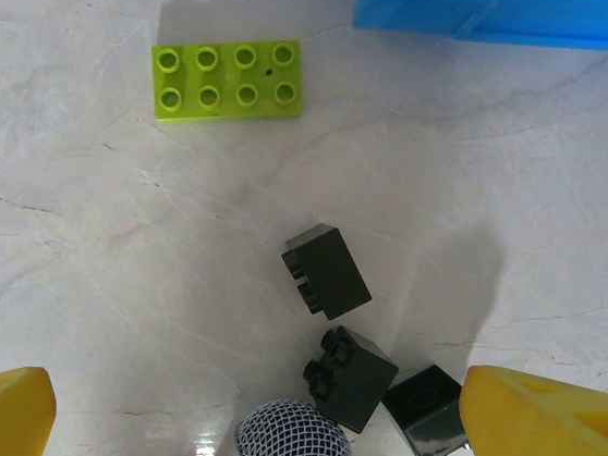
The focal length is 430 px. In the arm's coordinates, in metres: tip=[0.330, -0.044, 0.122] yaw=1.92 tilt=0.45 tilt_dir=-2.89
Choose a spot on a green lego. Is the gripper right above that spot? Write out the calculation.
Green lego: pixel (228, 79)
Where the gripper would land: (243, 304)
Error right in the image: about -0.007 m
Error up in the image: about 0.097 m
Image right, in the arm's axes = (cos(yaw), sin(yaw)) = (cos(1.92), sin(1.92)) = (-0.342, 0.940)
Image up, in the arm's axes = (-sin(yaw), cos(yaw)) = (-0.940, -0.342)
Move = error right * image right + error up * image up = -0.007 * (-0.342, 0.940) + 0.097 * (-0.940, -0.342) = (-0.089, -0.040) m
Goal = tip + move = (0.330, -0.044) + (-0.089, -0.040) = (0.241, -0.084) m
Distance to move = sqrt((-0.089)^2 + (-0.040)^2) = 0.098 m
Lined up (within 0.02 m)? 0.098 >= 0.02, so no
